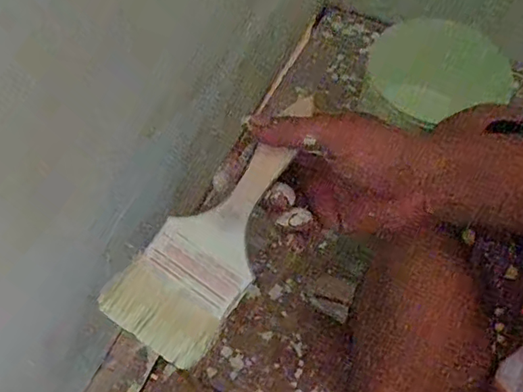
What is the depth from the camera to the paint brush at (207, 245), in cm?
33.2
